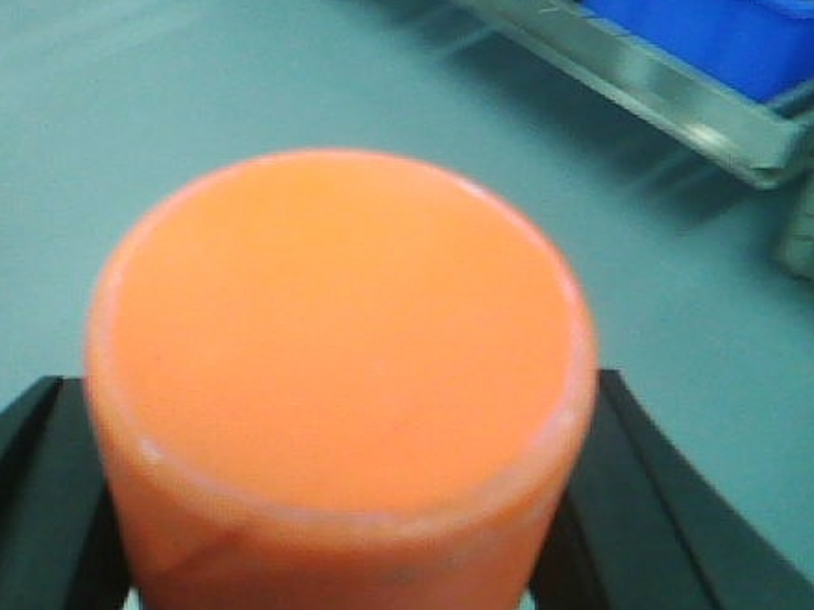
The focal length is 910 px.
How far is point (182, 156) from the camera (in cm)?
175.7
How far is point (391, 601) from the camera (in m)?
0.082
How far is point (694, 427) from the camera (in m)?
1.302
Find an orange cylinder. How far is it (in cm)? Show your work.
Pixel: (339, 381)
Endpoints: (89, 402), (594, 402)
Apparent size = 594 - 89 = 505 px
Physical size ≈ 4.9 cm
Distance from the camera = focal length · physical size / apparent size = 910 · 4.9 / 505 = 8.8 cm
